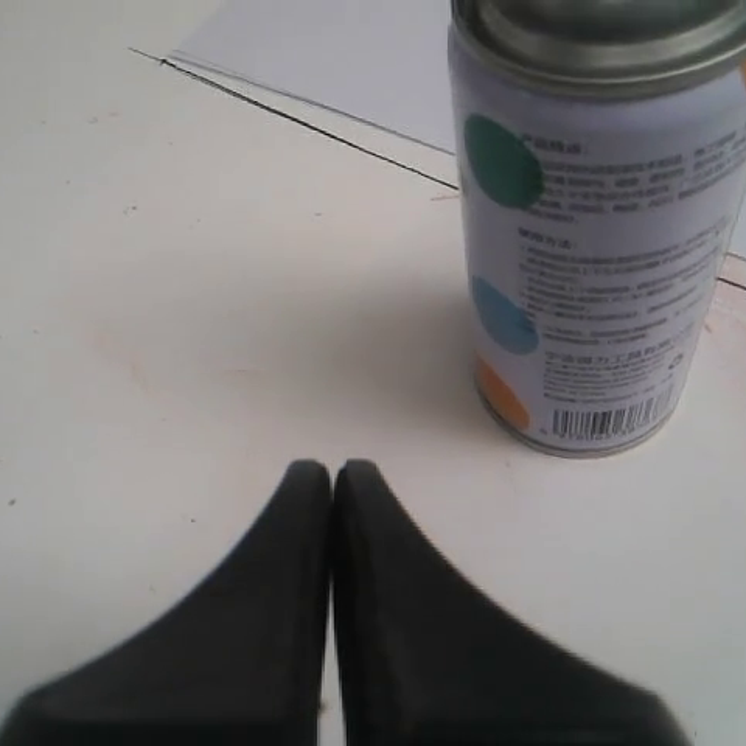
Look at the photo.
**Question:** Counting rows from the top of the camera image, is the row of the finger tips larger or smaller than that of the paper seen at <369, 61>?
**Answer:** larger

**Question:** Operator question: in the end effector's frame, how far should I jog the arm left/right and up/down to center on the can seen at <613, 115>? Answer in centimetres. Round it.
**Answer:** 5 centimetres to the right, 6 centimetres up

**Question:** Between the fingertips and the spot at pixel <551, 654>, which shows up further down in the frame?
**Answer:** the spot at pixel <551, 654>

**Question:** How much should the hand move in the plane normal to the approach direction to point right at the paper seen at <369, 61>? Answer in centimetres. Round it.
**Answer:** 2 centimetres to the right, 7 centimetres up

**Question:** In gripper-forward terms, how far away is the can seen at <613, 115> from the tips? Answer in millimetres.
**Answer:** 30 millimetres

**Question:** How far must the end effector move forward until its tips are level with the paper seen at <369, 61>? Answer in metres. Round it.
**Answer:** 0.27 metres

